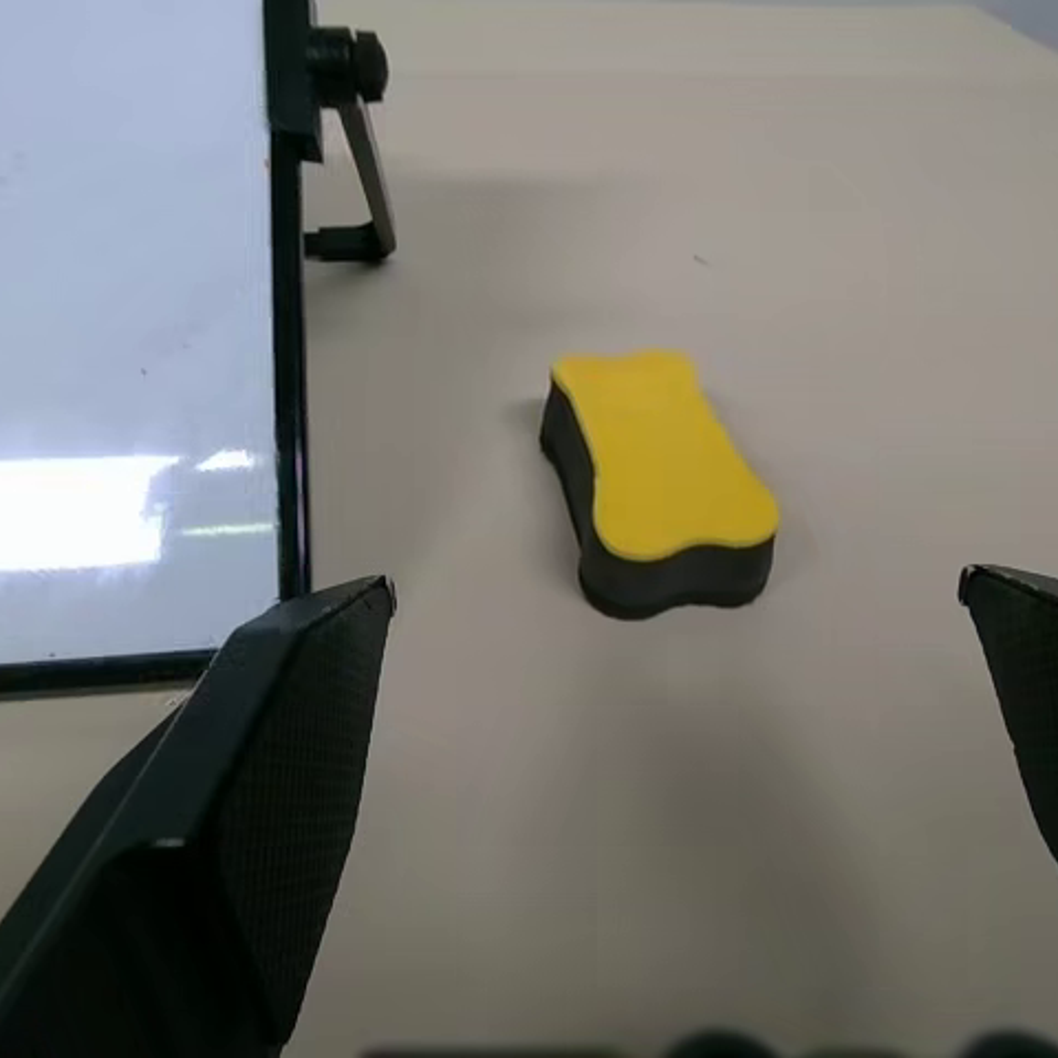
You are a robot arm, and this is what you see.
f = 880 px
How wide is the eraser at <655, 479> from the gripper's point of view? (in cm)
4 cm
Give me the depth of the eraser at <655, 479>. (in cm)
17 cm
